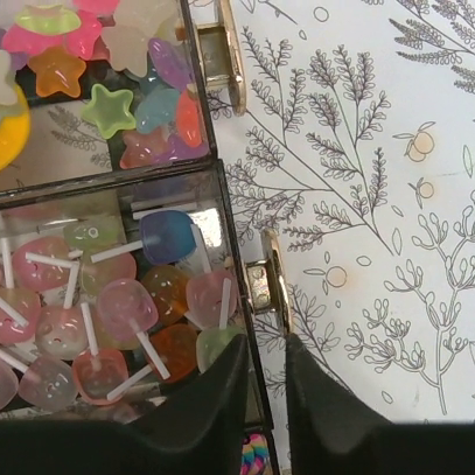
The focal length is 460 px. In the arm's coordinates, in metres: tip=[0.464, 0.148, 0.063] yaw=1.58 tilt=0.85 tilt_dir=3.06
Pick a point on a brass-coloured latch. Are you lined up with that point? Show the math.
Brass-coloured latch: at (218, 46)
Spot straight below the gripper: (256, 326)
Error right in the image ≈ -0.016 m
Error up in the image ≈ 0.096 m
Image right, in the arm's axes = (cos(yaw), sin(yaw)) = (cos(1.58), sin(1.58)) = (-0.009, 1.000)
Image up, in the arm's axes = (-sin(yaw), cos(yaw)) = (-1.000, -0.009)
Move = error right * image right + error up * image up = -0.016 * (-0.009, 1.000) + 0.096 * (-1.000, -0.009) = (-0.096, -0.017) m
Goal = tip + move = (0.464, 0.148) + (-0.096, -0.017) = (0.368, 0.131) m
Distance to move = sqrt((-0.096)^2 + (-0.017)^2) = 0.097 m
Lined up (within 0.02 m)? 0.097 >= 0.02, so no
